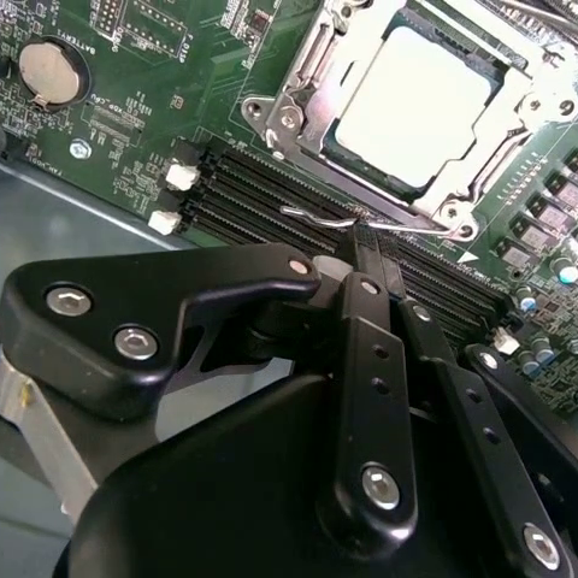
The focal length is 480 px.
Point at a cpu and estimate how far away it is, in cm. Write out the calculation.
Position in the image: (420, 102)
Edges: (382, 170), (451, 53)
Size in the image = √((451 − 382)² + (170 − 53)²) = 136 px
Physical size ≈ 4.3 cm
Distance = focal length × physical size / size in the image = 480 × 4.3 / 136 = 15.2 cm
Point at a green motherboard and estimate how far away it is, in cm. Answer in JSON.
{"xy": [152, 72], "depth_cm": 16.5}
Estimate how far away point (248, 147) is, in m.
0.18
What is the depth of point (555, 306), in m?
0.21
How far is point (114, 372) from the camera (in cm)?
6.6
